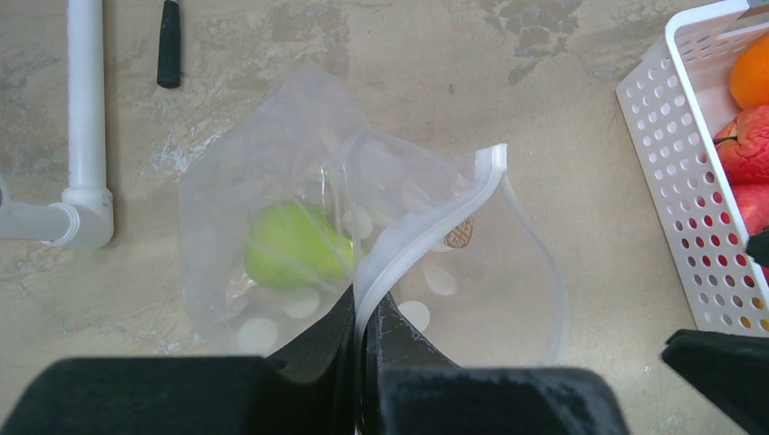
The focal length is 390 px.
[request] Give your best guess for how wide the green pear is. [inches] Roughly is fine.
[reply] 4
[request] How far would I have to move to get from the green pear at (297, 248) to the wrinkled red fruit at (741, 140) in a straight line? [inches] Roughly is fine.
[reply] 14
